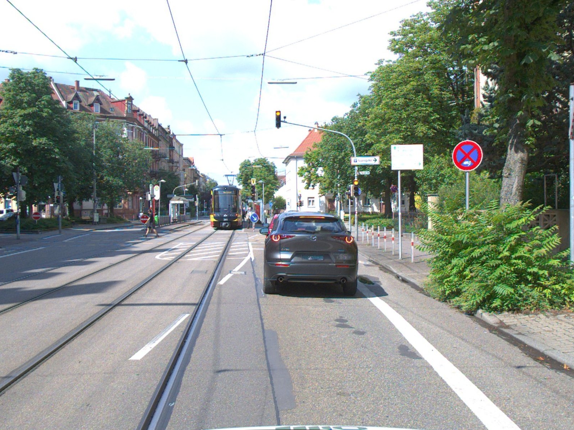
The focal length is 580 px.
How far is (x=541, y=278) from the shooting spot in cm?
934

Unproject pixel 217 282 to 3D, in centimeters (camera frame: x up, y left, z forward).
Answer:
(-136, 148, 1226)

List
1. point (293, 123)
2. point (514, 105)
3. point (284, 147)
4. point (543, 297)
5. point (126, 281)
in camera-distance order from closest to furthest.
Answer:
point (543, 297) → point (514, 105) → point (126, 281) → point (293, 123) → point (284, 147)

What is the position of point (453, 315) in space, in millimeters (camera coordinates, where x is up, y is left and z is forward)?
(-1507, -2608, 9064)

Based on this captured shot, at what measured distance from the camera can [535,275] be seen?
905cm

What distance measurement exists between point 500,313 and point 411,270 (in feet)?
23.1

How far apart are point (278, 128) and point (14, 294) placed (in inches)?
808

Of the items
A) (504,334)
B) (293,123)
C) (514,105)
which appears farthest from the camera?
(293,123)

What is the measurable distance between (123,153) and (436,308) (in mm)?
69978

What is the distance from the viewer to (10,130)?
4659 cm

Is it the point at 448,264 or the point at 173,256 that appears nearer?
the point at 448,264

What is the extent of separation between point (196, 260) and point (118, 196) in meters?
62.5

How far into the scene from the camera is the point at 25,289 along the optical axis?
38.4ft

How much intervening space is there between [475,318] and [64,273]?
33.9 feet

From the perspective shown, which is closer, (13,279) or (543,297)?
(543,297)

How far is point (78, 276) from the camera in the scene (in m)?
13.8

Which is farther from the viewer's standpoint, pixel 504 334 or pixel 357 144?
pixel 357 144

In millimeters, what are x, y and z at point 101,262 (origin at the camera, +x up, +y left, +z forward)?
(-1376, 5655, 17731)

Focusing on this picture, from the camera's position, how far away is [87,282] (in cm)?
1261

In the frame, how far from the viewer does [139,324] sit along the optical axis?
7840mm

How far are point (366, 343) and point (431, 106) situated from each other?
36865mm

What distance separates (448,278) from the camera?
397 inches

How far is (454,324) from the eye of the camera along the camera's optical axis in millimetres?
8451
